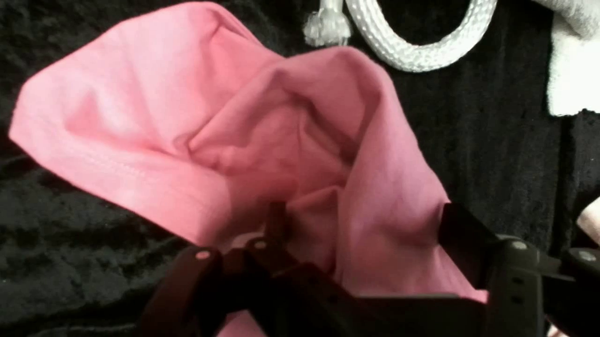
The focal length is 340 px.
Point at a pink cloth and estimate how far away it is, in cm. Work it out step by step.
Position in the image: (198, 128)
Edges: (41, 71), (445, 201)
Span in pixels = √((445 - 41)² + (201 - 71)²) = 424 px
Actual span ≈ 18.8 cm
Distance = focal length · actual span / span in pixels = 340 · 18.8 / 424 = 15.1 cm
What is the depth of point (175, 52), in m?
0.159
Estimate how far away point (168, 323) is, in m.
0.083
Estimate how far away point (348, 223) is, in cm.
14.3
